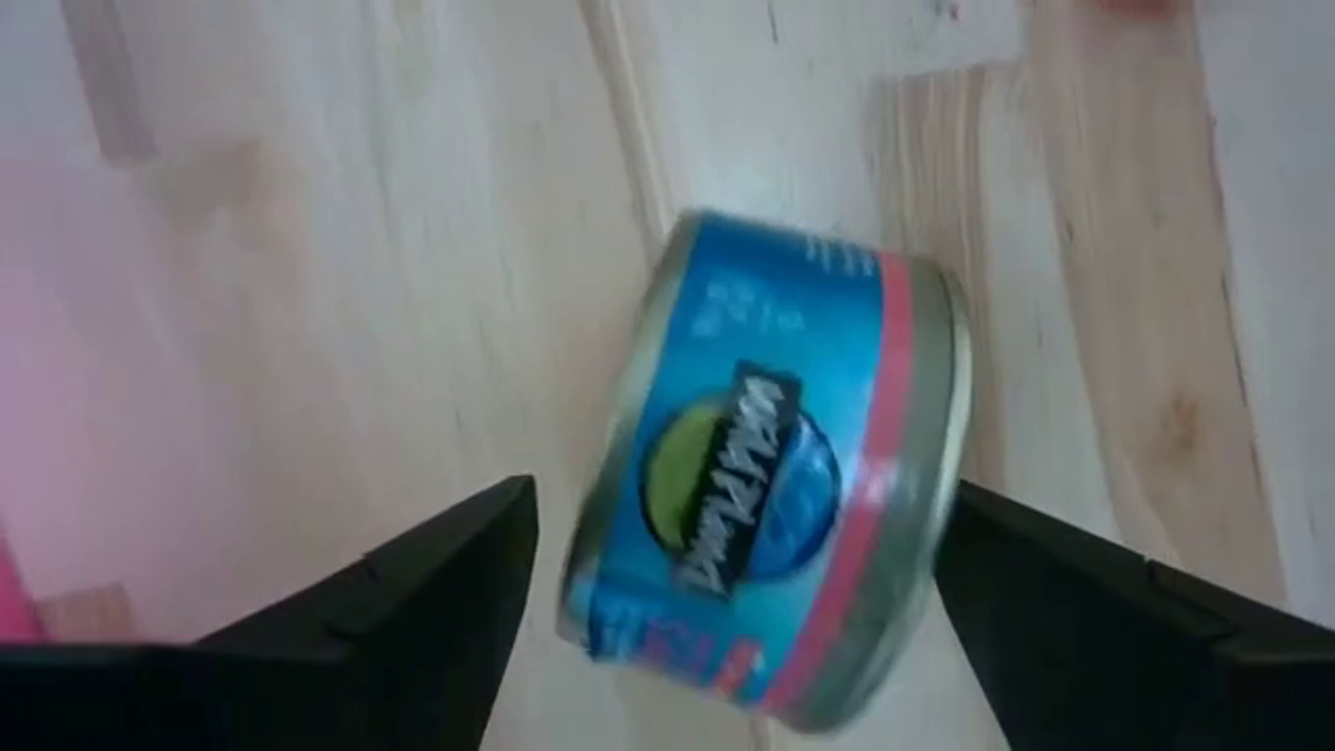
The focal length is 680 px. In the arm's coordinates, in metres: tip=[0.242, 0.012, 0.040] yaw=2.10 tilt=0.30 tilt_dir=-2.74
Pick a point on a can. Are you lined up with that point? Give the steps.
Can: pixel (766, 510)
Going straight down, the gripper lands at: (735, 499)
Error right in the image ≈ 0.000 m
Error up in the image ≈ 0.004 m
Image right, in the arm's axes = (cos(yaw), sin(yaw)) = (cos(2.10), sin(2.10)) = (-0.505, 0.863)
Image up, in the arm's axes = (-sin(yaw), cos(yaw)) = (-0.863, -0.505)
Move = error right · image right + error up · image up = 0.000 · (-0.505, 0.863) + 0.004 · (-0.863, -0.505) = (-0.003, -0.002) m
Target = tip + move = (0.242, 0.012) + (-0.003, -0.002) = (0.239, 0.010) m
Distance to move = √((-0.003)² + (-0.002)²) = 0.004 m
Lined up (within 0.02 m)? 0.004 < 0.02, so yes
